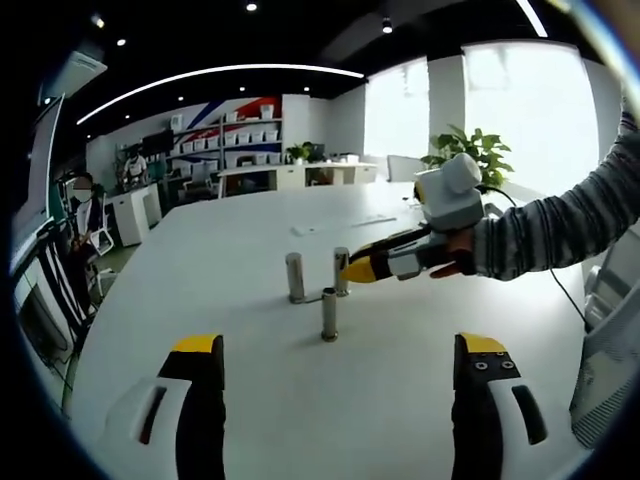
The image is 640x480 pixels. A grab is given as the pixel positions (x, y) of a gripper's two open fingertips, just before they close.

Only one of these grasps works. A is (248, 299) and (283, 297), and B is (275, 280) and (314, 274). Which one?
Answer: B

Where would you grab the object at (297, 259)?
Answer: [[279, 278], [310, 276]]

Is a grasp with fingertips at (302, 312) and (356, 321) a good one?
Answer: Yes

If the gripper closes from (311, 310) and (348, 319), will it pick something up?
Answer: Yes

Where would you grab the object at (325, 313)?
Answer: [[311, 314], [346, 315]]

